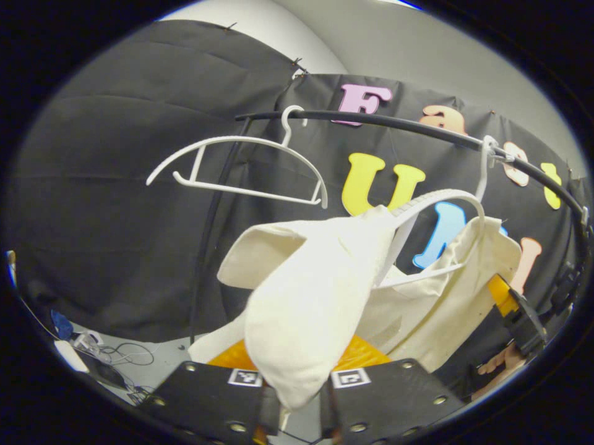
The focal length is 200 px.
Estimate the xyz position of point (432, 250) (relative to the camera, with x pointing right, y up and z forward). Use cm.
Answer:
(52.4, -11.9, 62.8)

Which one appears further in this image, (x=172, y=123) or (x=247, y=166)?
(x=247, y=166)

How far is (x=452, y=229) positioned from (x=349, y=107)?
852 millimetres

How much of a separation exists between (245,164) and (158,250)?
698 mm

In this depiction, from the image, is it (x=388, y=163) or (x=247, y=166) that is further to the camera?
(x=247, y=166)

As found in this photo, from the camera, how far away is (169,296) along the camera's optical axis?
2.875 feet

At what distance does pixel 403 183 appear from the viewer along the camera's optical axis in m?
0.709

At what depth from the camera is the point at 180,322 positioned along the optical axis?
95.3 cm

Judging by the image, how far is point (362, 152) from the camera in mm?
834

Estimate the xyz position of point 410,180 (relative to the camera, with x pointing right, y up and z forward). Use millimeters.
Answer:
(463, 195, 694)

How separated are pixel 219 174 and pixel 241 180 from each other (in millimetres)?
141

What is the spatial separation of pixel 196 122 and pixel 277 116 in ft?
2.117

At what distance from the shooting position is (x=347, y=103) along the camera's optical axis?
0.877 m

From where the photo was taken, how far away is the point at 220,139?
24.1cm

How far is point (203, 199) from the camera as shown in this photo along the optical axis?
918 millimetres

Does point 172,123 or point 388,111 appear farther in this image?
point 388,111

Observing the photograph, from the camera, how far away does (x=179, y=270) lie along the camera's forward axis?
905 millimetres

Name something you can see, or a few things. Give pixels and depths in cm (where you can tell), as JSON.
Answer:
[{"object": "cream garment", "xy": [304, 309]}, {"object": "black rail", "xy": [397, 123], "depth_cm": 21.4}]
